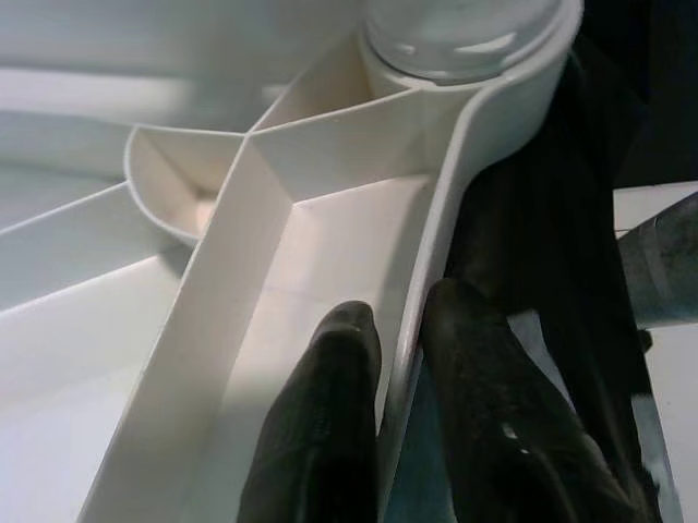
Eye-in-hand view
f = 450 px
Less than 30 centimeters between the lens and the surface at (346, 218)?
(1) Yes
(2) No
(1)
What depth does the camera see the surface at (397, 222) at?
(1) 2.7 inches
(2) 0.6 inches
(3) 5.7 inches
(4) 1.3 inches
(3)
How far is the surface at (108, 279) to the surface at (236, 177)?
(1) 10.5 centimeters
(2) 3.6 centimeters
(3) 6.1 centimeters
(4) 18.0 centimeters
(1)
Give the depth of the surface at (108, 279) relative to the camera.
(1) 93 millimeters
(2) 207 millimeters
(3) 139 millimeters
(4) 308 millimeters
(2)
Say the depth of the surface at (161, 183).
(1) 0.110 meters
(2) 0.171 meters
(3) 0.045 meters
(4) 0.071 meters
(2)
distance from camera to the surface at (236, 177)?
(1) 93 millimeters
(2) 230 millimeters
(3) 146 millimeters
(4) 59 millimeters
(3)
